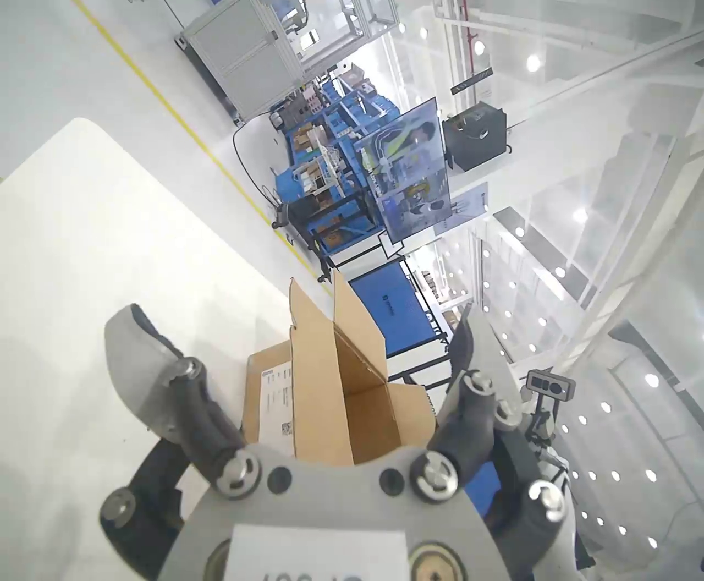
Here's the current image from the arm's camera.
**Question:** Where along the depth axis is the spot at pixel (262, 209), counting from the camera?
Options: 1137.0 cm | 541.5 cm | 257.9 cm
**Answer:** 257.9 cm

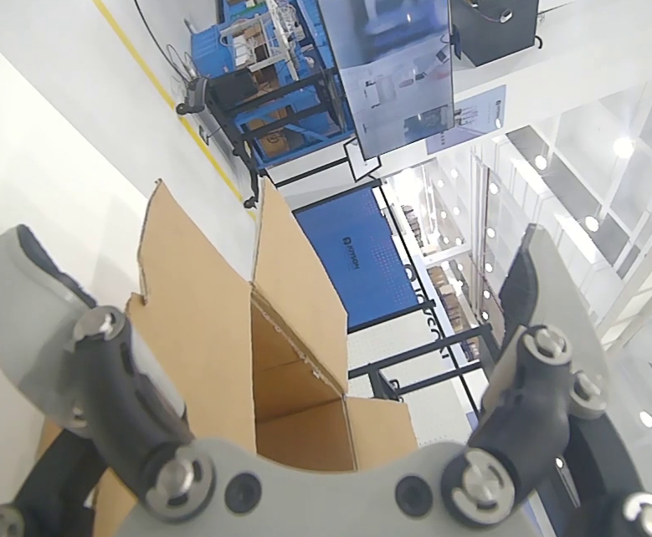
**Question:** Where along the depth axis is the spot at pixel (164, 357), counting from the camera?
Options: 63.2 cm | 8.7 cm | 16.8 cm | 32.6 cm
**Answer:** 16.8 cm

